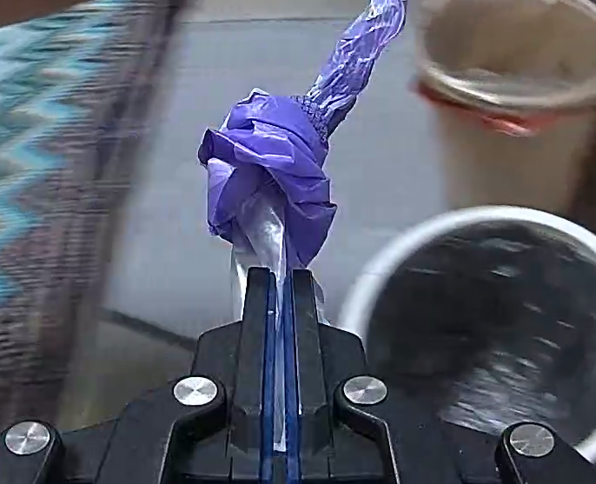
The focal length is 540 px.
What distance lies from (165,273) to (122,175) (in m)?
0.570

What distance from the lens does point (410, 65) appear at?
1004mm

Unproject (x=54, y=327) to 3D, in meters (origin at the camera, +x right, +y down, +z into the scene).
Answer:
(-0.106, 0.041, 0.218)

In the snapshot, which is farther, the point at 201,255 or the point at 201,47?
the point at 201,47

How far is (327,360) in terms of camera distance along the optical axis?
8.7cm

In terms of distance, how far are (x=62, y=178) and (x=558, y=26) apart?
0.653 m

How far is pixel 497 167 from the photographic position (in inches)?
24.04

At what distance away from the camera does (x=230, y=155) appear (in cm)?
12.6

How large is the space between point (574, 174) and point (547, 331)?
252 millimetres

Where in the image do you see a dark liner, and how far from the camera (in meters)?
(504, 321), 0.507 meters

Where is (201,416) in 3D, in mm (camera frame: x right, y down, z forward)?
(-13, 24, 70)

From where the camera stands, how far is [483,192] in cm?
66.9

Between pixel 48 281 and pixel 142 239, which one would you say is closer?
pixel 48 281

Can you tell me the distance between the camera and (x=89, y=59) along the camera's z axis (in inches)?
13.83

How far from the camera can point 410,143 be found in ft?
2.878

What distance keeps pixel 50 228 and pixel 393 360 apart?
327 mm

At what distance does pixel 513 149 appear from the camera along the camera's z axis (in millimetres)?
571

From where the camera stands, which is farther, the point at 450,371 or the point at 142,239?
the point at 142,239
